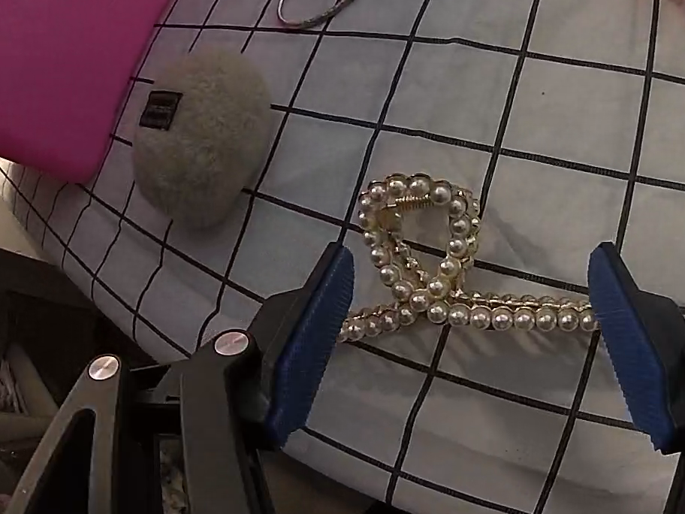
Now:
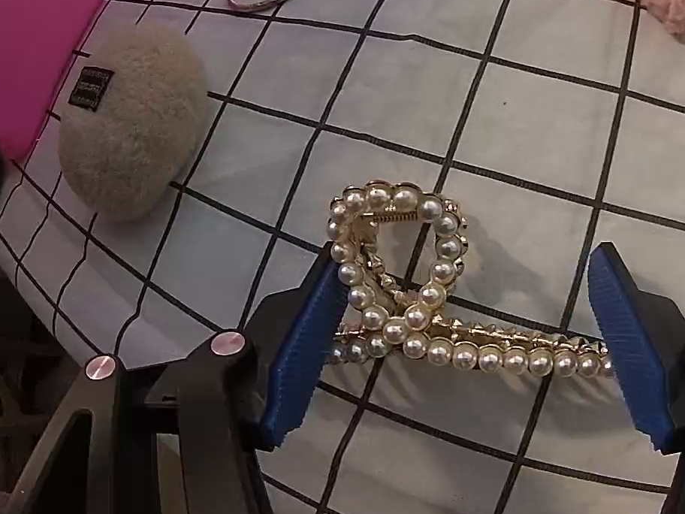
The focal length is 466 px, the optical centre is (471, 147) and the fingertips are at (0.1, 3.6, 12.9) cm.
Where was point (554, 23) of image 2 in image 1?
[582, 16]
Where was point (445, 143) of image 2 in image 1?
[493, 133]
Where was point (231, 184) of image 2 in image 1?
[299, 185]
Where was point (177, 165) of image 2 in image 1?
[248, 173]
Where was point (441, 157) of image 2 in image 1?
[489, 146]
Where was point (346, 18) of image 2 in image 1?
[392, 27]
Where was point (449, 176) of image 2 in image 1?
[498, 162]
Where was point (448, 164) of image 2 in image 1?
[496, 152]
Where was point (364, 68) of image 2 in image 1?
[414, 71]
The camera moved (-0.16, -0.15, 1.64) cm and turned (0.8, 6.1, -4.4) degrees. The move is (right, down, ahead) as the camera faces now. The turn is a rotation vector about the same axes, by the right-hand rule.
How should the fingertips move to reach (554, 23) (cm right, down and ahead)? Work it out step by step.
In image 1: (582, 16)
Lens distortion: too large to triangulate
Depth ≈ 15.3 cm
Right of the camera = (x − centre x) × depth / focal length = (554 − 471) × 15.3 / 466 = 2.7 cm
Down from the camera = (y − centre y) × depth / focal length = (23 − 147) × 15.3 / 466 = -4.1 cm
From the fingertips = (right, down, depth) − fingertips = (2.7, -4.1, 15.3) − (0.1, 3.6, 12.9) = (2.6, -7.7, 2.4) cm
Would closing now pinch that exact spot? no
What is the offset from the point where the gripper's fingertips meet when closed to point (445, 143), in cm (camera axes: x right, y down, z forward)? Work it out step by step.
In image 1: (493, 133)
Lens distortion: small
With the camera's turn undone = (493, 133) rotated by (-0.8, -6.1, 4.4) degrees = (444, 139)
Shift in y = 139 − 143 = -4 px, too small to triangulate
Depth ≈ 14.0 cm
Right of the camera = (x − centre x) × depth / focal length = (445 − 471) × 14.0 / 466 = -0.8 cm
Down from the camera = (y − centre y) × depth / focal length = (143 − 147) × 14.0 / 466 = -0.1 cm
From the fingertips = (right, down, depth) − fingertips = (-0.8, -0.1, 14.0) − (0.1, 3.6, 12.9) = (-0.9, -3.7, 1.1) cm
Would closing now pinch that exact spot? no
